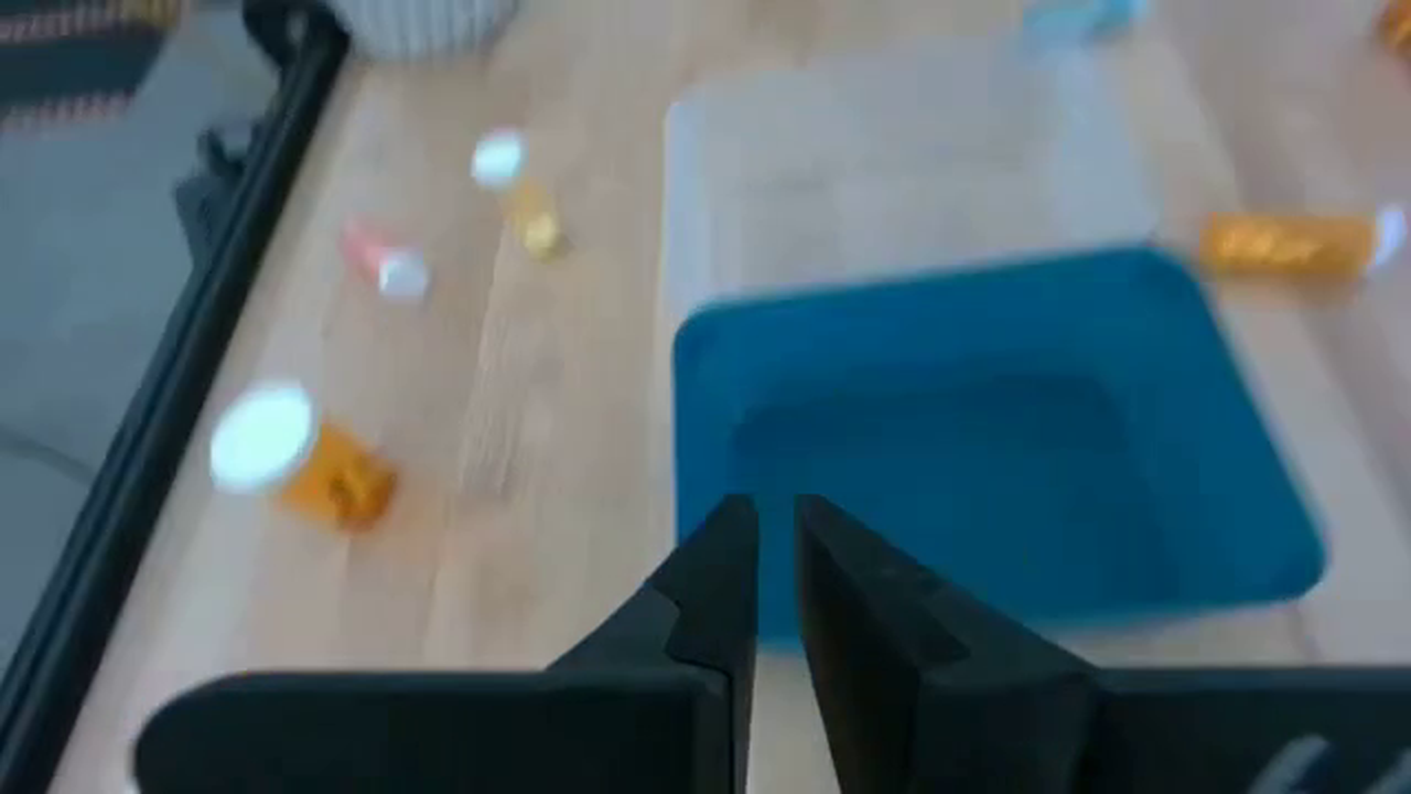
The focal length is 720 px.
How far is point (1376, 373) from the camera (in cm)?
27.9
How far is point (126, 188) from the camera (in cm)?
200.0
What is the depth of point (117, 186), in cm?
201.5
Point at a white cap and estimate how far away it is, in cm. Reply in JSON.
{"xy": [267, 431], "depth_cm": 28.6}
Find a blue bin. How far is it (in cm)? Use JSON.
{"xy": [1010, 409], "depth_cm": 30.0}
